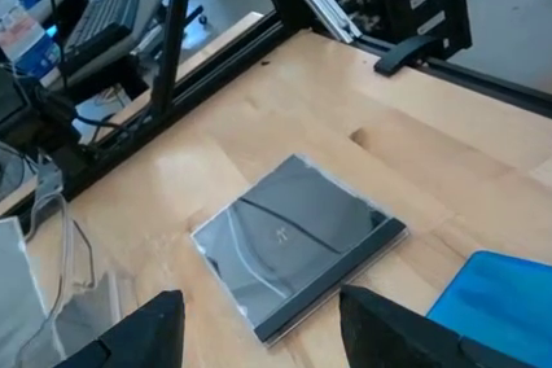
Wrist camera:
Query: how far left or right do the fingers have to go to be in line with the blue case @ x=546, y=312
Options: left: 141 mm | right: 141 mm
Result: right: 141 mm
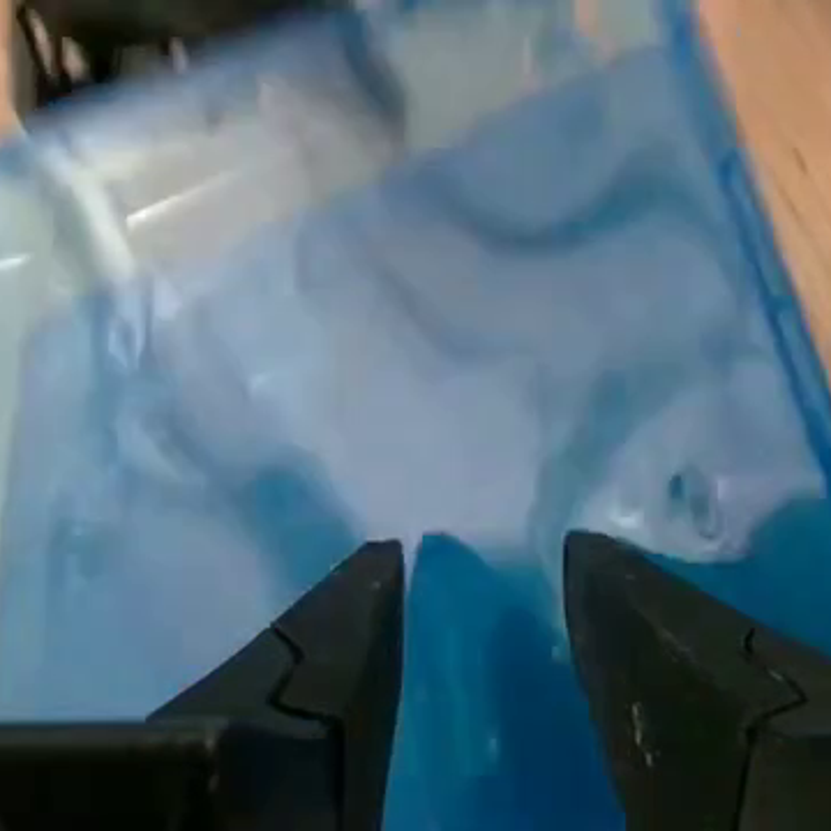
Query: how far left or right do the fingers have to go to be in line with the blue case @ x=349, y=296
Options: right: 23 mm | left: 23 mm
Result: left: 23 mm
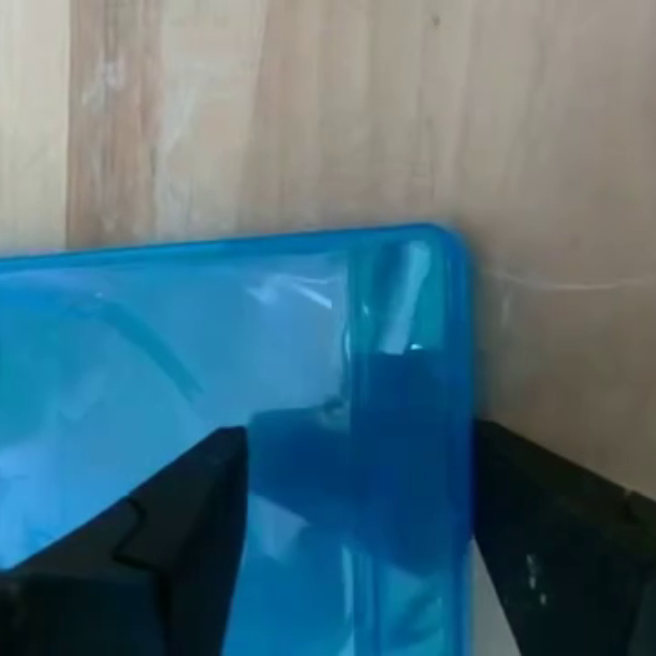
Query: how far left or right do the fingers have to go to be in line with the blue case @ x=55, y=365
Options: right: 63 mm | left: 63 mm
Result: left: 63 mm
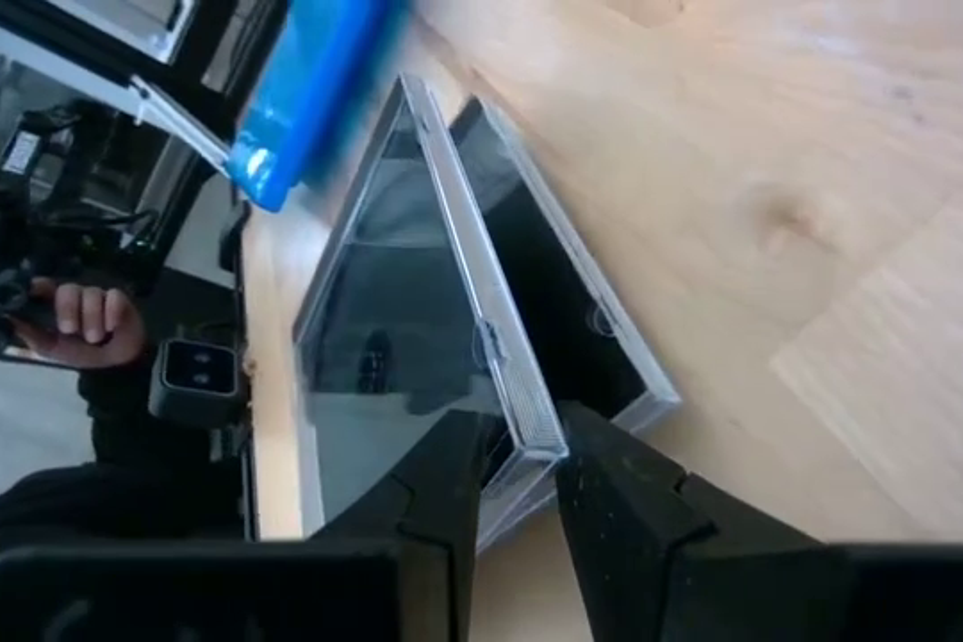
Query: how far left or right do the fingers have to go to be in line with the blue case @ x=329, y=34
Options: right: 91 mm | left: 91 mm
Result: left: 91 mm
